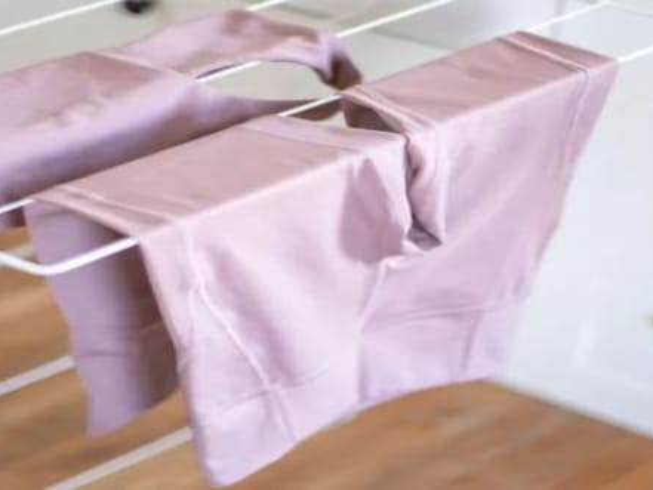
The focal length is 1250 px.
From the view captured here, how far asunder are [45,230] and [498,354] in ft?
1.69

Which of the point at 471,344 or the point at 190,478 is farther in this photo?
the point at 190,478

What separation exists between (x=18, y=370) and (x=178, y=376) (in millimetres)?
1021

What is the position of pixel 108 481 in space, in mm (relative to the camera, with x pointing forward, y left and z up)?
(1711, 300, -326)

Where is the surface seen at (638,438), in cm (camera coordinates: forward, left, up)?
(184, -46, -29)

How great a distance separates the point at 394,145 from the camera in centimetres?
89

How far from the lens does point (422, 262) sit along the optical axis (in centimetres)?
104

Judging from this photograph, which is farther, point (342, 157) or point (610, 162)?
point (610, 162)

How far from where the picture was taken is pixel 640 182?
5.16 ft

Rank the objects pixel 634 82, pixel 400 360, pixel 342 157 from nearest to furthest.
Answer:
1. pixel 342 157
2. pixel 400 360
3. pixel 634 82

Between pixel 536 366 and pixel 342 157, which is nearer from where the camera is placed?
pixel 342 157

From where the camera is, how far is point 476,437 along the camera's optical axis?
1.82m

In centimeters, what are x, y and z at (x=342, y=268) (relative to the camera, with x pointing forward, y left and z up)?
(95, -1, -2)

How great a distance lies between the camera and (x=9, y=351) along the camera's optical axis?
1.95m

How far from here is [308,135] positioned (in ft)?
2.98

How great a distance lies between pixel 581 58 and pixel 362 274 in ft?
0.91

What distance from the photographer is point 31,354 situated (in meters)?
1.94

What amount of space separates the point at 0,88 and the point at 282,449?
0.37 metres

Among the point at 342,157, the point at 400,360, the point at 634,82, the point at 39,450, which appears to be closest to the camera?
the point at 342,157

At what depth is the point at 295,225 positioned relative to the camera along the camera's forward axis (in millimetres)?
878

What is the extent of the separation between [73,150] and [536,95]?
1.21ft

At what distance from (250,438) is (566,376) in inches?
37.7

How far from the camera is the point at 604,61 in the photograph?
1.06 m
